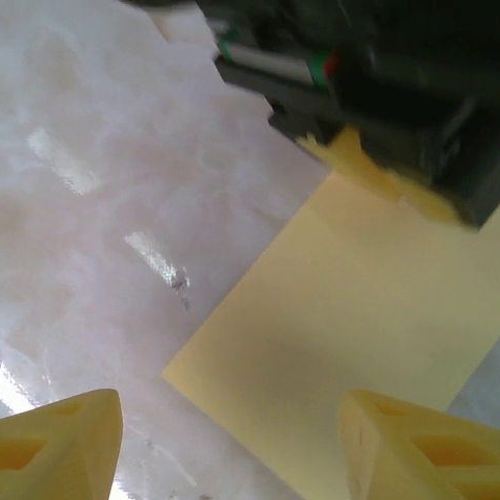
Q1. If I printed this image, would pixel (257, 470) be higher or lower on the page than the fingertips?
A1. lower

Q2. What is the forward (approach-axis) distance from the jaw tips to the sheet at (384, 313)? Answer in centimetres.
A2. 6.9

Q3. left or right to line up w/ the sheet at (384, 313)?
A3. right

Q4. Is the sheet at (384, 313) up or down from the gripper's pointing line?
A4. down

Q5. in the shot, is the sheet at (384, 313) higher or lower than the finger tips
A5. higher

